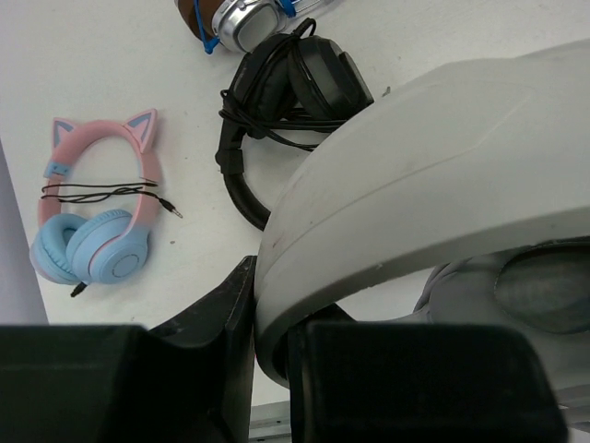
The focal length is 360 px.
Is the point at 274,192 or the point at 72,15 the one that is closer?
the point at 274,192

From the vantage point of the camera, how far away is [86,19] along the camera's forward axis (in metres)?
0.470

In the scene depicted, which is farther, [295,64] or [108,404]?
[295,64]

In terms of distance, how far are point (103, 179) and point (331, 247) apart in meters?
0.472

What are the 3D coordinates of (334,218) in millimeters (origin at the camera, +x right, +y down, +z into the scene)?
(9, -1, 74)

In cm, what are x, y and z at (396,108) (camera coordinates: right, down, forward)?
(2.3, -2.5, 7.8)

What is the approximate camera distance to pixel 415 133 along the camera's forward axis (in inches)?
2.74

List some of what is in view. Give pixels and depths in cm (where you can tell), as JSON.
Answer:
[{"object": "wide white band", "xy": [414, 174]}, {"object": "grey ear cup", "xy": [545, 291], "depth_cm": 13.2}]

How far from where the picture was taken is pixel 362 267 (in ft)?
0.215

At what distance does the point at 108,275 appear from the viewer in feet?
1.298

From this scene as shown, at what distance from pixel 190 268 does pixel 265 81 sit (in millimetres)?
234

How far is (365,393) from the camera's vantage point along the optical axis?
0.099ft

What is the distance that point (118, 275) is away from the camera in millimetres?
407

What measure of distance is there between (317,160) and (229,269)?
33.4cm

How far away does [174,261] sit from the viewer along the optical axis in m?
0.436

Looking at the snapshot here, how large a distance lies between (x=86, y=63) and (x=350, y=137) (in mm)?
518

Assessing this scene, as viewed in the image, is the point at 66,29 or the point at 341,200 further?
the point at 66,29

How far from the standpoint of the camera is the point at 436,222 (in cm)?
5.8
